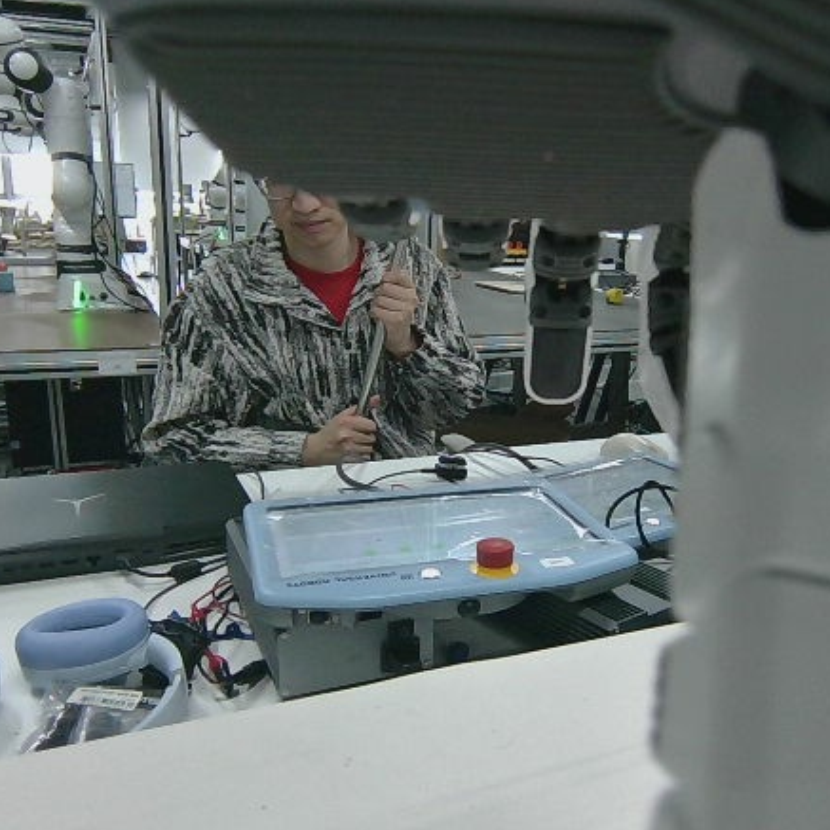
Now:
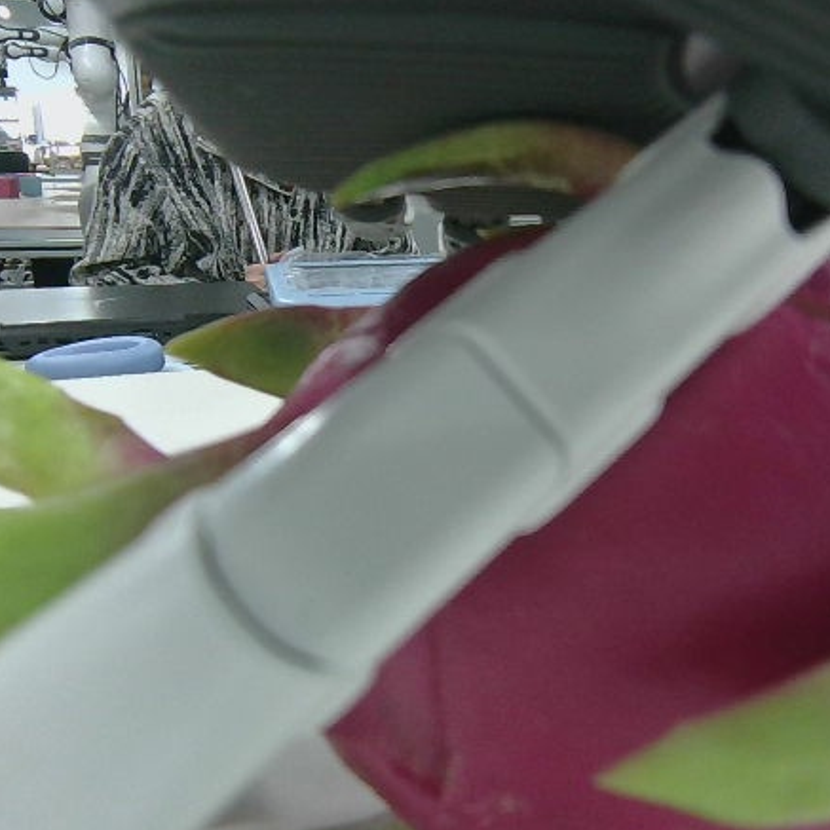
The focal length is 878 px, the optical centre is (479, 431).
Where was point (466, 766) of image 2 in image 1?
out of view
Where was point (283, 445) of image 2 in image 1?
out of view
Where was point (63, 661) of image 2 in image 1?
out of view
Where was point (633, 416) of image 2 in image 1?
out of view
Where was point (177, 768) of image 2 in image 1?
out of view
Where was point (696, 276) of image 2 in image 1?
out of view
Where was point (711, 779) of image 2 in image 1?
out of view
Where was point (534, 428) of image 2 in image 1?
out of view
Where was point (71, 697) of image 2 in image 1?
out of view
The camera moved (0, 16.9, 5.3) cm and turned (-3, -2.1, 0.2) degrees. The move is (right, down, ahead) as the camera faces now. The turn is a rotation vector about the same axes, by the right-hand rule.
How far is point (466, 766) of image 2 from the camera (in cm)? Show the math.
Same point in image 1: out of view, so can't triangulate
Depth ≈ 8.8 cm
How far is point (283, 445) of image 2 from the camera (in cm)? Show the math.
Same point in image 1: out of view, so can't triangulate
Depth ≈ 6.9 cm
